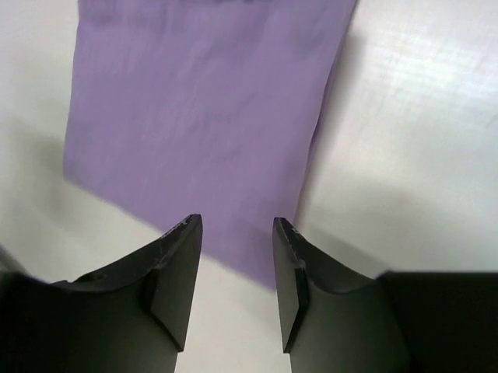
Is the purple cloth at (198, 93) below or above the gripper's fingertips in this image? Above.
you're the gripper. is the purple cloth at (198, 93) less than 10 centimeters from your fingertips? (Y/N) N.
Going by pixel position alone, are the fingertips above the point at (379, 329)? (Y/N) Y.
